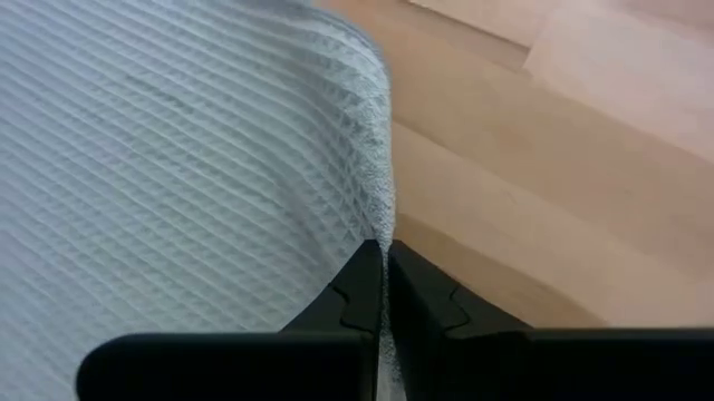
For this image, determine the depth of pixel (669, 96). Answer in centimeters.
14.4 cm

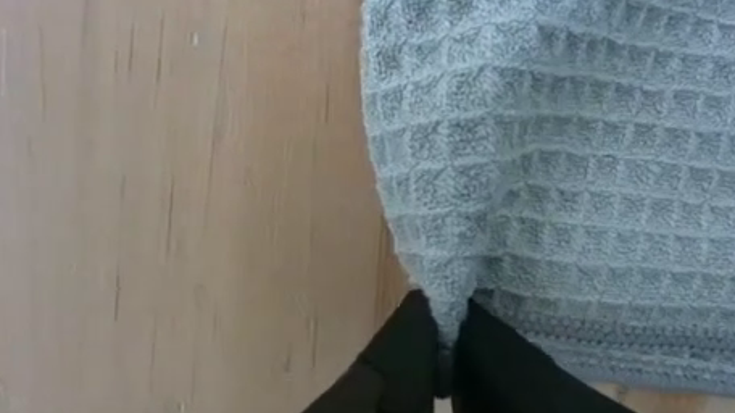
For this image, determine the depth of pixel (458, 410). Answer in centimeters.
8.9 cm

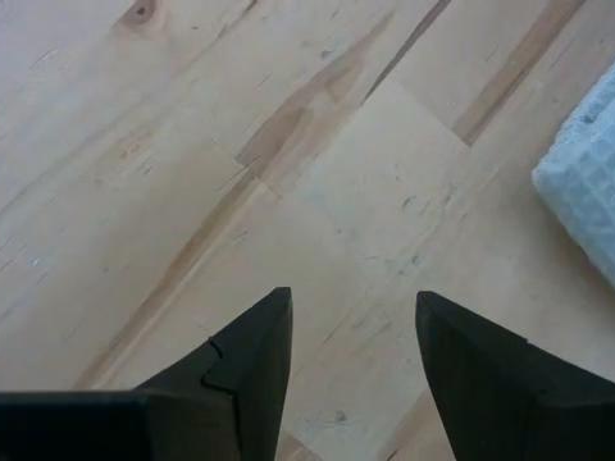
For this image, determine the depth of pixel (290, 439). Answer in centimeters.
15.0 cm

